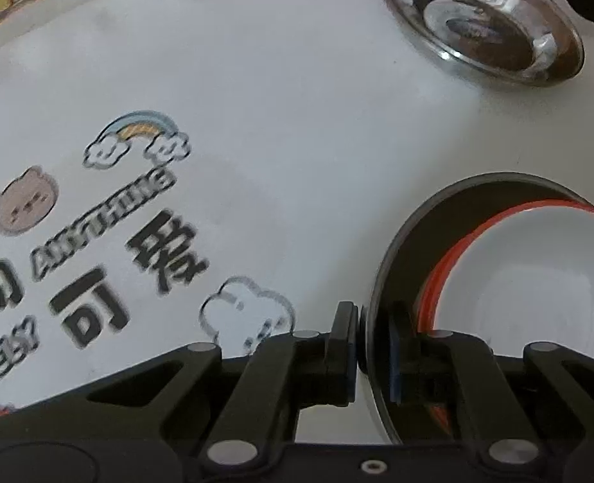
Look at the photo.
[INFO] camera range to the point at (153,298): 21.7 cm
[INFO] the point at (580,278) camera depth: 14.4 cm
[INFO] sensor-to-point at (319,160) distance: 26.1 cm
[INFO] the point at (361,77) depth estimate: 29.2 cm
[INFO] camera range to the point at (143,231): 23.0 cm
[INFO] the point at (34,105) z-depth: 25.1 cm
